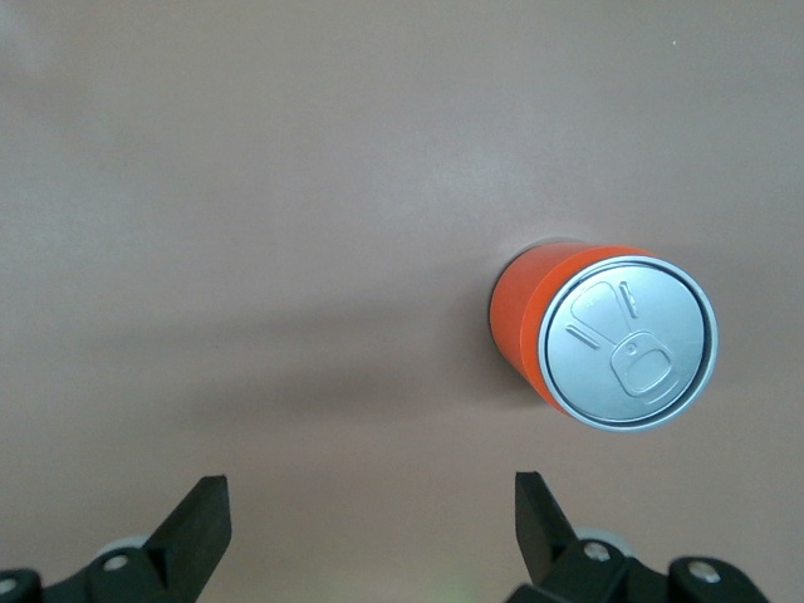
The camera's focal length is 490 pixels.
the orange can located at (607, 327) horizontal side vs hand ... Right.
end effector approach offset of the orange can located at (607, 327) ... 11 in.
